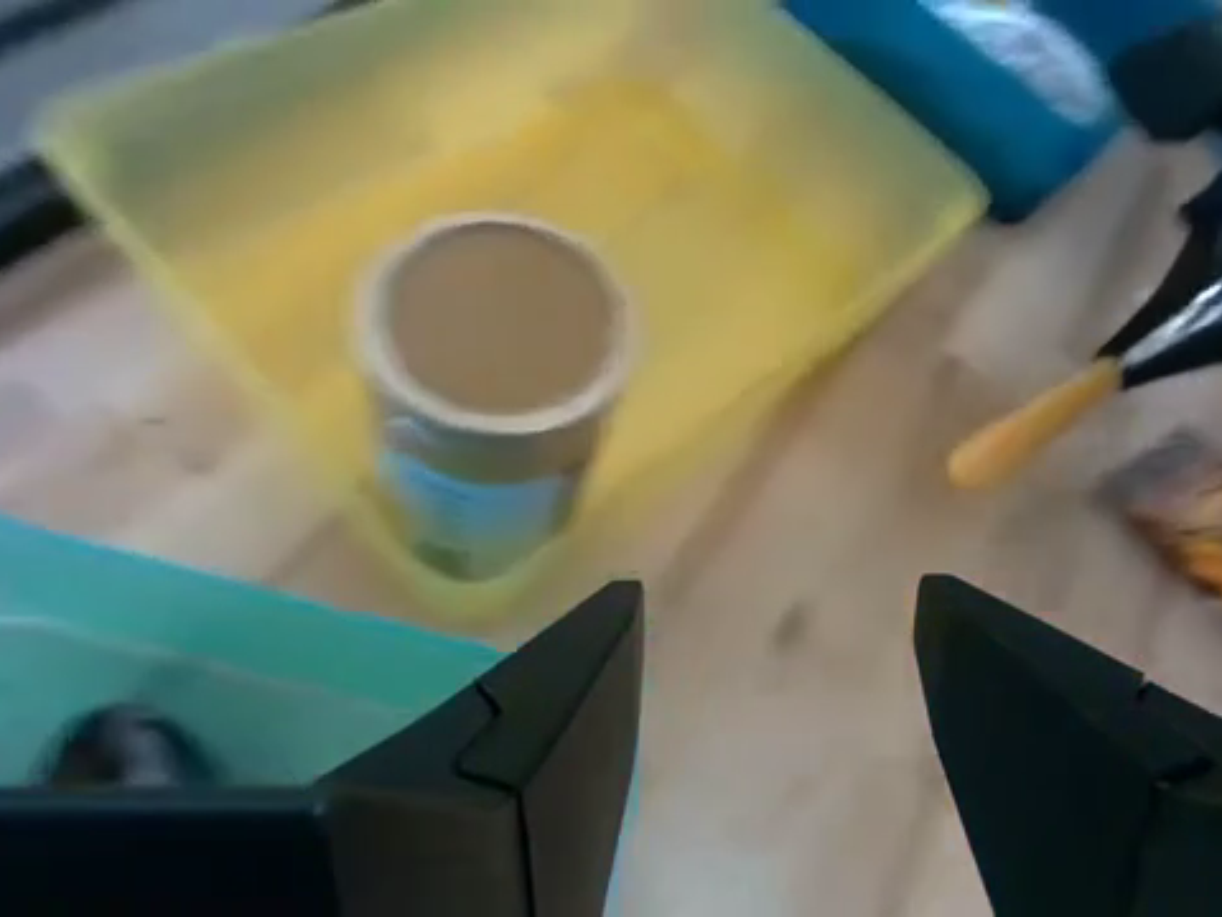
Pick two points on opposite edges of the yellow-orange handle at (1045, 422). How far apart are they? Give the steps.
Physical span ≈ 8.4 cm
Endpoints: (950, 479), (1121, 378)
Span in the image = sqrt((1121 - 950)^2 + (479 - 378)^2) = 199 px
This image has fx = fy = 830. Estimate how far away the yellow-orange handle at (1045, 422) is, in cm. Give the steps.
Distance = focal length * physical span / span in the image = 830 * 8.4 / 199 = 35.0 cm
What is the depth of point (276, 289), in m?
0.29
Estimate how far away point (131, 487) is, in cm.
24.7
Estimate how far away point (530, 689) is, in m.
0.07
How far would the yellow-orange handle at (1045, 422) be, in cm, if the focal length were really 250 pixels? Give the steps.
Distance = focal length * physical span / span in the image = 250 * 8.4 / 199 = 10.6 cm
